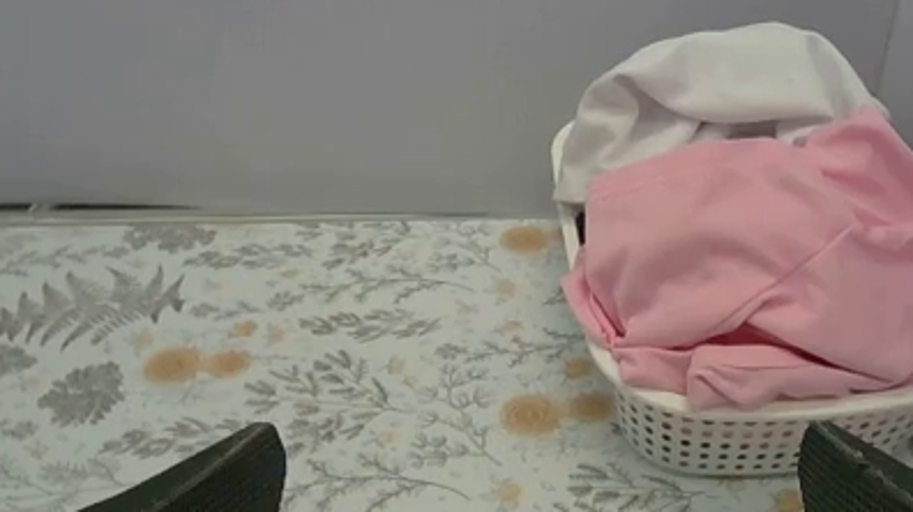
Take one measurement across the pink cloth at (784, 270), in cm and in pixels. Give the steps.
Physical size: about 14.3 cm
Endpoints: (756, 138), (812, 395)
Size in pixels = sqrt((812 - 756)^2 + (395 - 138)^2) = 263 px
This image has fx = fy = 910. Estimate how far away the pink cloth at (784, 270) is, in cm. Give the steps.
Depth = focal length * physical size / size in pixels = 910 * 14.3 / 263 = 49.5 cm
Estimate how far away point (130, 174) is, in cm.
80.6
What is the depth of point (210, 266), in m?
0.736
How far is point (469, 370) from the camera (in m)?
0.639
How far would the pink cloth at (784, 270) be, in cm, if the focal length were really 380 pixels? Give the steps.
Depth = focal length * physical size / size in pixels = 380 * 14.3 / 263 = 20.7 cm
